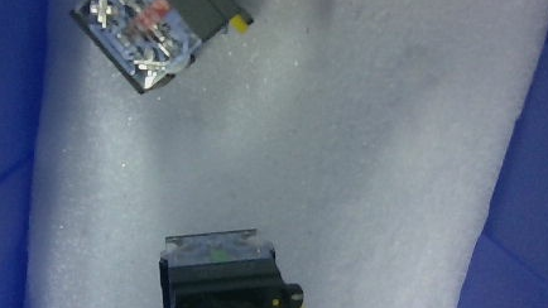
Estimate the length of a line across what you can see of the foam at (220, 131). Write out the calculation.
Real size ≈ 16.6 cm
Edge pixels: (42, 117), (503, 154)
Size in pixels = √((503 − 42)² + (154 − 117)²) = 462 px
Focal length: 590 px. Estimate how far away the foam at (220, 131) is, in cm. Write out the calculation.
Depth = focal length × real size ÷ size in pixels = 590 × 16.6 ÷ 462 = 21.2 cm
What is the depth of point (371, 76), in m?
0.205
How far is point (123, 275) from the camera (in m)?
0.219
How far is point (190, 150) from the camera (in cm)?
20.9
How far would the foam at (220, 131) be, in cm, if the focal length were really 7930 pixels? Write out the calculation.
Depth = focal length × real size ÷ size in pixels = 7930 × 16.6 ÷ 462 = 284.9 cm
